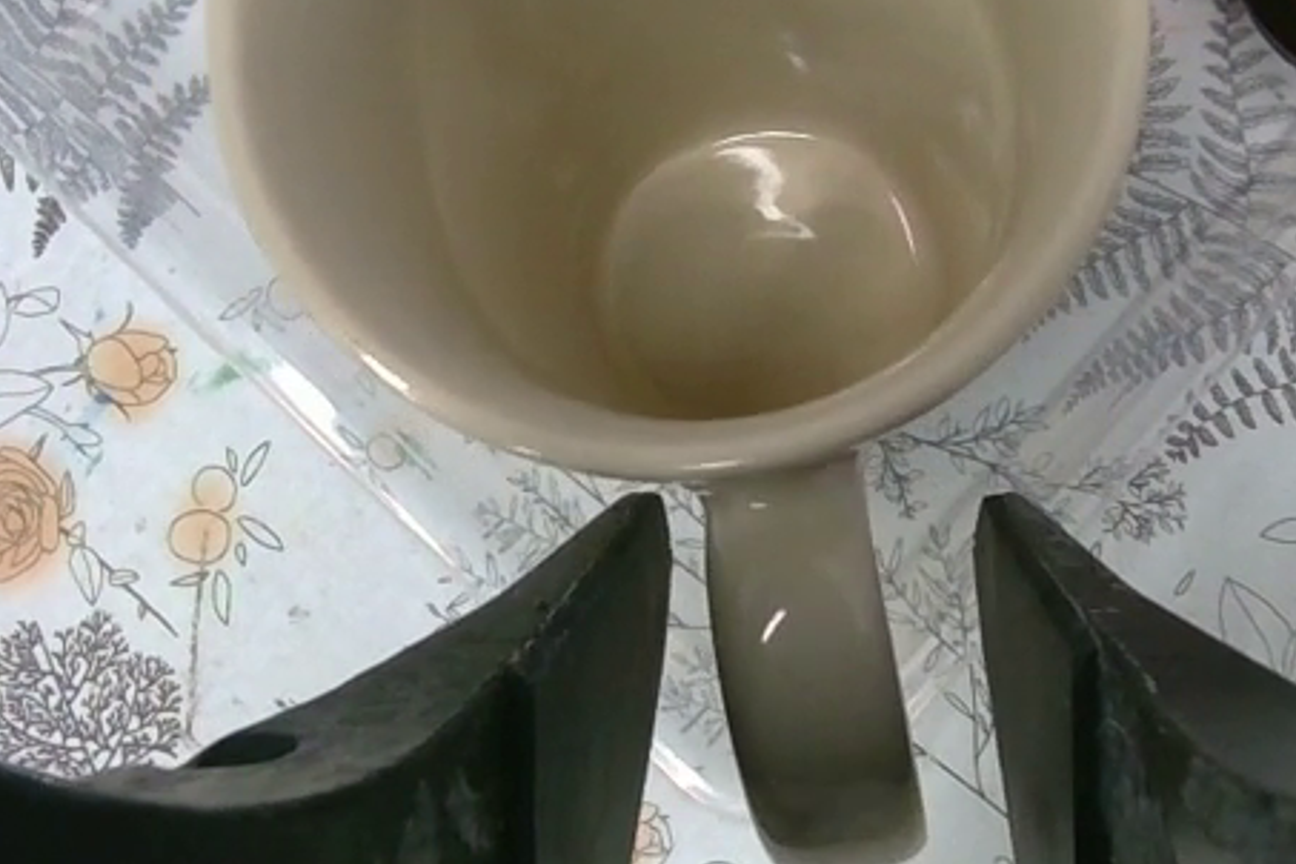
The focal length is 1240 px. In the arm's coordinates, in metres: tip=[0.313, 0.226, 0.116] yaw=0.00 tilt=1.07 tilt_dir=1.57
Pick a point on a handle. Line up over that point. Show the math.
Handle: at (793, 585)
Going straight down, the gripper lands at: (820, 520)
Error right in the picture ≈ -0.002 m
Error up in the picture ≈ -0.009 m
Picture right, in the arm's axes = (cos(yaw), sin(yaw)) = (cos(0.00), sin(0.00)) = (1.000, 0.000)
Picture up, in the arm's axes = (-sin(yaw), cos(yaw)) = (0.000, 1.000)
Move = error right × picture right + error up × picture up = -0.002 × (1.000, 0.000) + (-0.009) × (0.000, 1.000) = (-0.002, -0.009) m
Goal = tip + move = (0.313, 0.226) + (-0.002, -0.009) = (0.311, 0.217) m
Distance to move = √((-0.002)² + (-0.009)²) = 0.009 m
Lined up already (within 0.02 m)? 0.009 < 0.02, so yes
